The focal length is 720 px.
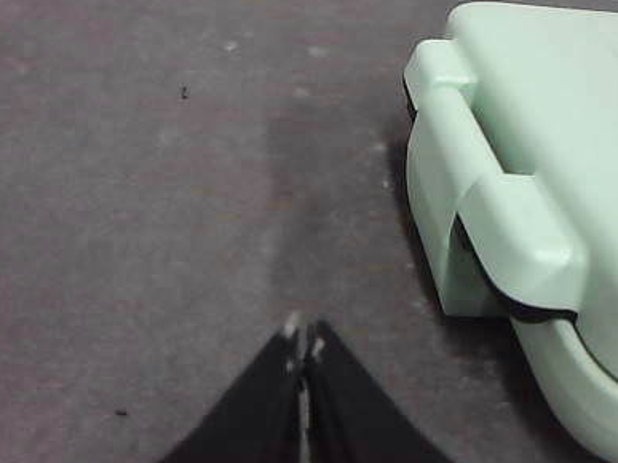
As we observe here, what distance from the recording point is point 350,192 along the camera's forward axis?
384 mm

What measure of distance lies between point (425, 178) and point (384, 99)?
169 millimetres

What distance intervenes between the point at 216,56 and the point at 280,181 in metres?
0.16

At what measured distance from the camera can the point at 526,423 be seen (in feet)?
0.91

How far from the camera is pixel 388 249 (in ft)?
1.15

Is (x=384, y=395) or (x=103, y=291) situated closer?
(x=384, y=395)

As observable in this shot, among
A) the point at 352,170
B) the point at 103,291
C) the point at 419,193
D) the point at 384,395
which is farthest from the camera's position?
the point at 352,170

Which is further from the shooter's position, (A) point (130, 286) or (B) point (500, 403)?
(A) point (130, 286)

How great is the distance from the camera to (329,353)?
10.8 cm

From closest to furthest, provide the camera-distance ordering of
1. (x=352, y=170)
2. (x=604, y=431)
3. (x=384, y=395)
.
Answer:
(x=384, y=395)
(x=604, y=431)
(x=352, y=170)

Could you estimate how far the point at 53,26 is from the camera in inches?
20.16

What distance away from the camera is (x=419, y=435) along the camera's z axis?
85 mm

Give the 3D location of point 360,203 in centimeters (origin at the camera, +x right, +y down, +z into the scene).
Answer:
(2.7, -1.5, 37.7)

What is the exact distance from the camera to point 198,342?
0.29 m

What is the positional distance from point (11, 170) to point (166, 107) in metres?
0.10

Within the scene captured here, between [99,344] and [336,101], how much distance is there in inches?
9.59

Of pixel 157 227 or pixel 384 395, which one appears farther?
pixel 157 227

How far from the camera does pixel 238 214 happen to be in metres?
0.36

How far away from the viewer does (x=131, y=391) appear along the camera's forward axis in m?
0.27

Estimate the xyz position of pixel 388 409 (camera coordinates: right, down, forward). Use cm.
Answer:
(1.0, 2.2, 9.2)

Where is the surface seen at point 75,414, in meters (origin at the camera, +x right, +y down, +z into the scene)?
(-0.081, 0.063, 0.258)

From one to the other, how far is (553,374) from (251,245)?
0.491ft

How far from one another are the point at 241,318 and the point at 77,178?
0.421 ft
